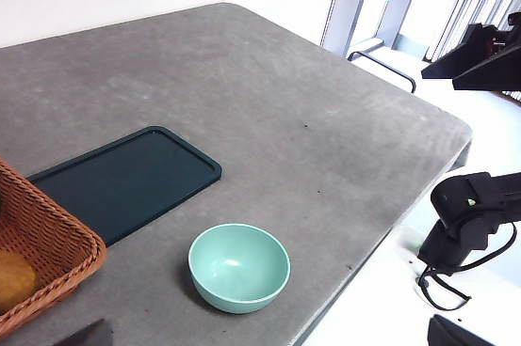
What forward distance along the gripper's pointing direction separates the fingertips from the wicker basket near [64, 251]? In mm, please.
341 millimeters
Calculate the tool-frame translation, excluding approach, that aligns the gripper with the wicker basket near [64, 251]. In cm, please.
left 23.6 centimeters / down 12.6 centimeters
